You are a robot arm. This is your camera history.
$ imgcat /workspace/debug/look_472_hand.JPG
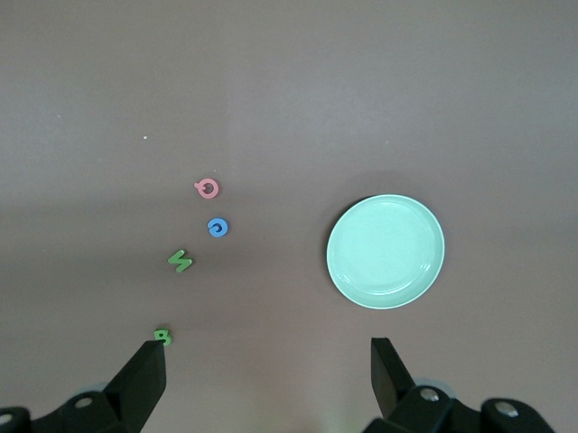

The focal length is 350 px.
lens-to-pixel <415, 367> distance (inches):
25.6
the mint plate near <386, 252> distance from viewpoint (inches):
23.6
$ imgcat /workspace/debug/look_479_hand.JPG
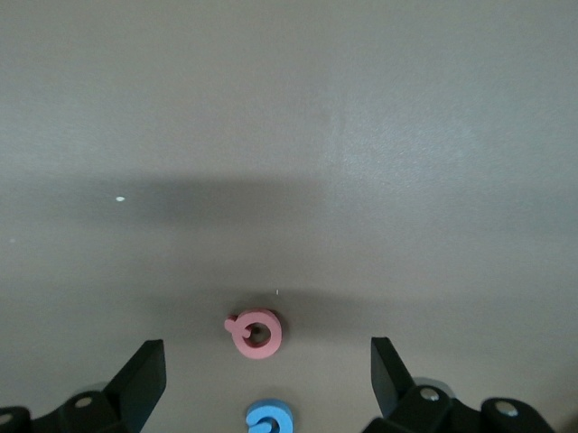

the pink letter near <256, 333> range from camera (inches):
9.3
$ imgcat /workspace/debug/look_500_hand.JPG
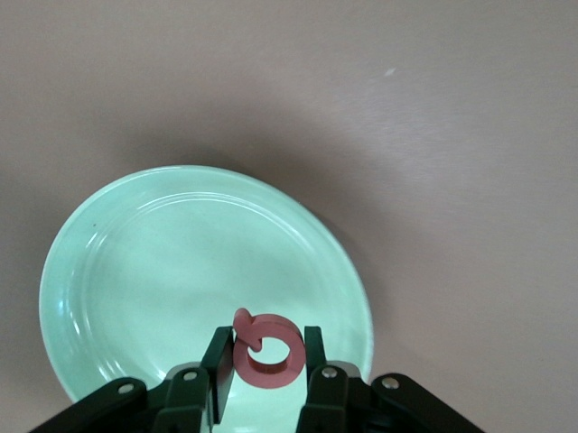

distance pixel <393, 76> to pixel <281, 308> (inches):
5.9
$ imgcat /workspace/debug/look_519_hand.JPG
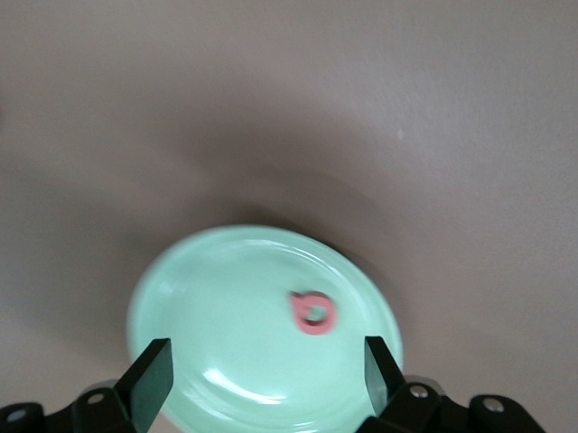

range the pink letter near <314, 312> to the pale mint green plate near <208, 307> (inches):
3.3
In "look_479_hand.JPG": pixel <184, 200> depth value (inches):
8.9
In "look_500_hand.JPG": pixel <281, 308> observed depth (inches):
8.5
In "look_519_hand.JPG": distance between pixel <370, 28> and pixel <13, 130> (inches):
10.3
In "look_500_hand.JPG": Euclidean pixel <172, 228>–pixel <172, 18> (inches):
4.7
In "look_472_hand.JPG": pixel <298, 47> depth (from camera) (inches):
21.0
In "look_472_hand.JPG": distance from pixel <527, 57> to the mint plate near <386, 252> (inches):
15.0
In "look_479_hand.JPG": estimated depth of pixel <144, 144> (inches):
8.8
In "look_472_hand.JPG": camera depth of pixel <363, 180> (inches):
22.7
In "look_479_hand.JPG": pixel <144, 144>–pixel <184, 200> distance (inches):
1.7
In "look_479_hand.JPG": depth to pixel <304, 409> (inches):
9.5
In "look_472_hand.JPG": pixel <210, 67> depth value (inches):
21.0
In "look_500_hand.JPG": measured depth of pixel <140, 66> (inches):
7.8
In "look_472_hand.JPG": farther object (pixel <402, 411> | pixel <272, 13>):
pixel <272, 13>
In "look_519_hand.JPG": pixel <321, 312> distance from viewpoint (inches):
10.2
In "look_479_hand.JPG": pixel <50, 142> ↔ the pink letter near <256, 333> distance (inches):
7.3
